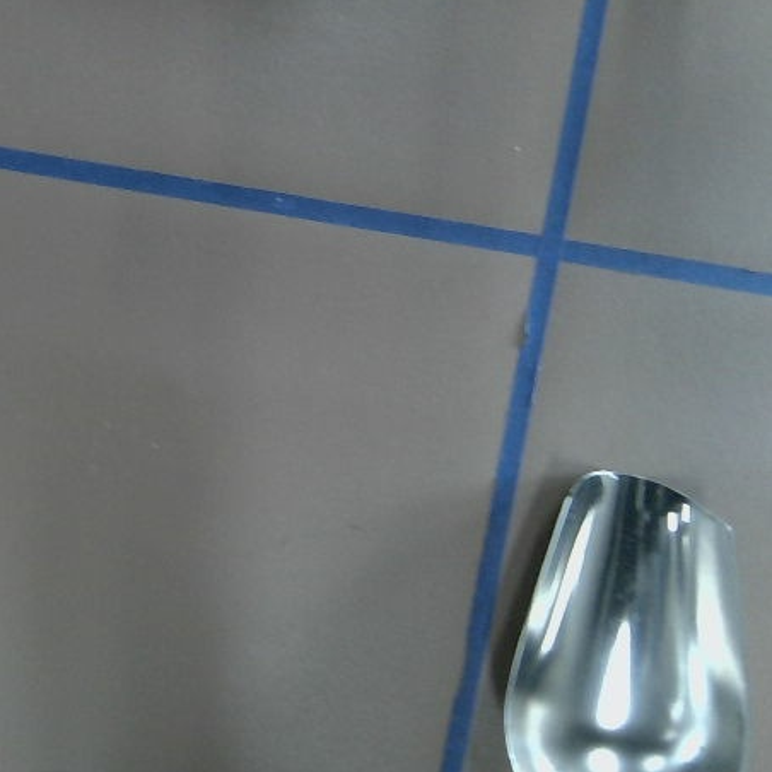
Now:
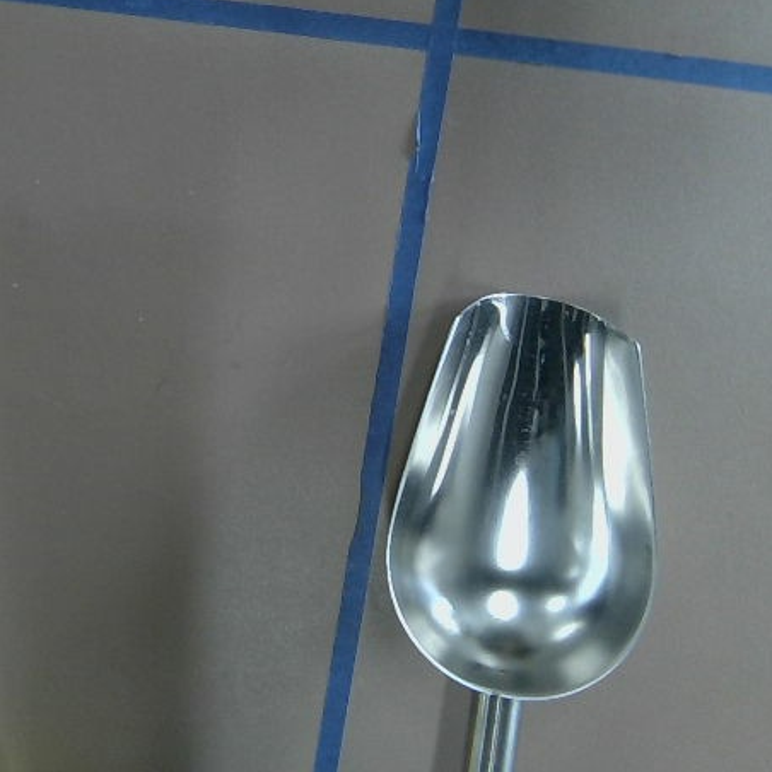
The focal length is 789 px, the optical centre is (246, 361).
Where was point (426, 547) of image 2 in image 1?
[536, 706]
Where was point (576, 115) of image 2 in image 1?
[666, 317]
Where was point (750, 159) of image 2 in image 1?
out of view
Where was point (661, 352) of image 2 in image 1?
[743, 530]
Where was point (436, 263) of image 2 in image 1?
[541, 441]
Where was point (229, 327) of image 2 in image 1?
[352, 489]
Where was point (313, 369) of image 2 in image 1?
[427, 532]
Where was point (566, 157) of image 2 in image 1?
[657, 354]
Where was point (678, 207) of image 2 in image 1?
[756, 401]
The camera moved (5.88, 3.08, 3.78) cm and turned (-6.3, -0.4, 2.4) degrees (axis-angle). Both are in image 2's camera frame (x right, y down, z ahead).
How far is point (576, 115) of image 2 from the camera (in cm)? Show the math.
Match in image 1: (666, 317)
Lens distortion: small
Without the rotation = (666, 317) rotated by (6.3, 0.4, -2.4) degrees = (675, 211)
Shift in x = 675 - 576 = 99 px
Pixels from centre = 675 - 246 = 429 px
Depth = (focal length · move right - pixels from centre · move ahead) / shift = (789 · 5.88 - 429 · 3.78) / 99 = (4639.32 - 1621.62) / 99 = 3017.7 / 99 = 30.5 cm
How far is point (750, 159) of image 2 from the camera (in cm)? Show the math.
Match in image 1: out of view, so can't triangulate
Depth by eye ≈ 30.7 cm
